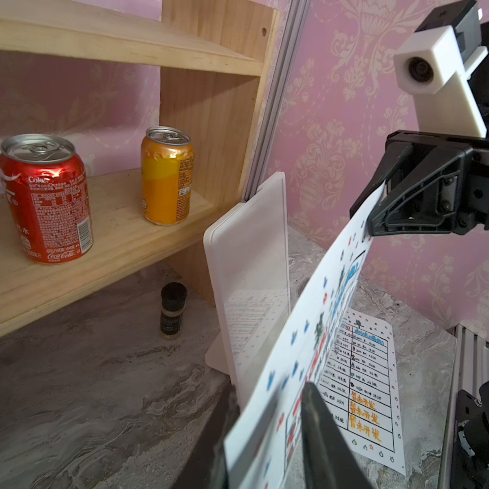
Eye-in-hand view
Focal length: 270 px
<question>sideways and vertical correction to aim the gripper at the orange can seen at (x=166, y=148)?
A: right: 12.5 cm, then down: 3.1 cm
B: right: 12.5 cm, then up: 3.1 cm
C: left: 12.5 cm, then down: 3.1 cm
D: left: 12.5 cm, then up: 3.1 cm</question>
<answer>D</answer>
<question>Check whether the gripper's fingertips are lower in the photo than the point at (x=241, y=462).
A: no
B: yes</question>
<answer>A</answer>
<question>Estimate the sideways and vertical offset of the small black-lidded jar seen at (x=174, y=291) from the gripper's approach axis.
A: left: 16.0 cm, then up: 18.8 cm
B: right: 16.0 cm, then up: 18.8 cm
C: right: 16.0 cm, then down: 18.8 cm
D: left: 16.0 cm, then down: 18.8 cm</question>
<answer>D</answer>
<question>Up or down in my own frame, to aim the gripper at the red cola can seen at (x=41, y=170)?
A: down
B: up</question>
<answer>B</answer>
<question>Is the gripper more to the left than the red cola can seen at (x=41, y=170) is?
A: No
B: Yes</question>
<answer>A</answer>
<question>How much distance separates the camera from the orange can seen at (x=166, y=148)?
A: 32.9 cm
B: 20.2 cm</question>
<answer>A</answer>
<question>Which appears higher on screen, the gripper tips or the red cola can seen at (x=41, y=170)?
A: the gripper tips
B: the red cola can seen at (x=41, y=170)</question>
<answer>B</answer>
